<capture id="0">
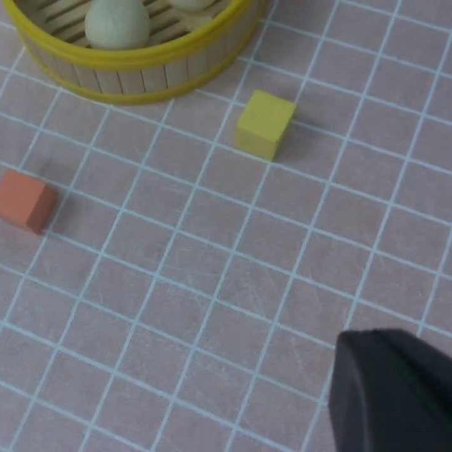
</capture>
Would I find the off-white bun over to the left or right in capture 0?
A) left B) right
A)
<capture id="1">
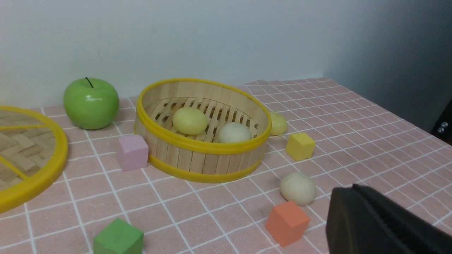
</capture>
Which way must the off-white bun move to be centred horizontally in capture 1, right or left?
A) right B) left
B)
